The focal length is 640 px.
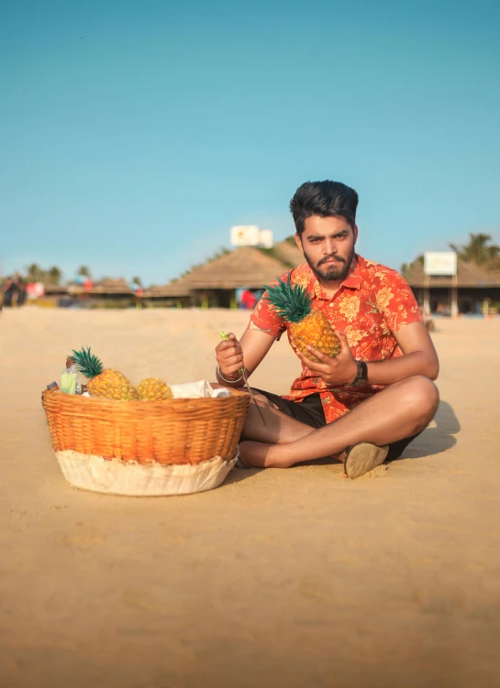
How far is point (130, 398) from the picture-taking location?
10.9ft

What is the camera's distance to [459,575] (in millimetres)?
2219

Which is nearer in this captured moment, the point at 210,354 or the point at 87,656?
the point at 87,656

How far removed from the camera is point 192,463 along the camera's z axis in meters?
3.10

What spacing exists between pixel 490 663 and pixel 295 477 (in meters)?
1.90

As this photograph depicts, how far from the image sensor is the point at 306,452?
355 cm

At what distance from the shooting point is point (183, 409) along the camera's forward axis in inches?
116

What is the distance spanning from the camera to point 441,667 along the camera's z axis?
168 centimetres

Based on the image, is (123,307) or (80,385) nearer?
(80,385)

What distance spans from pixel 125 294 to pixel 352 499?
4558 centimetres

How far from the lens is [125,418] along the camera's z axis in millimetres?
2943

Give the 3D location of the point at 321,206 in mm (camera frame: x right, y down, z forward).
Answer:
(385, -740, 3469)

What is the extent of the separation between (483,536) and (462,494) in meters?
0.65

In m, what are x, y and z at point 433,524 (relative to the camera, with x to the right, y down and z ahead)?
(0.78, 0.77, 2.74)

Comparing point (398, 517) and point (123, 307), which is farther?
point (123, 307)

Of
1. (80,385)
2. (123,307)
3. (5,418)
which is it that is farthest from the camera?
(123,307)

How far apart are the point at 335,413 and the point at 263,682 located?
227 centimetres

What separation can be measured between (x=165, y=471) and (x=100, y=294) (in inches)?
1803

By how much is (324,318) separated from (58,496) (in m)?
1.58

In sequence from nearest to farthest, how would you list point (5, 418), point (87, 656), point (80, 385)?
point (87, 656) < point (80, 385) < point (5, 418)

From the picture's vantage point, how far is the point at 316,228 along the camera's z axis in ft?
11.6

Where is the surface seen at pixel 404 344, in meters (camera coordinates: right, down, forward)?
(0.83, 0.00, 3.48)

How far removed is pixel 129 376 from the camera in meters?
9.41
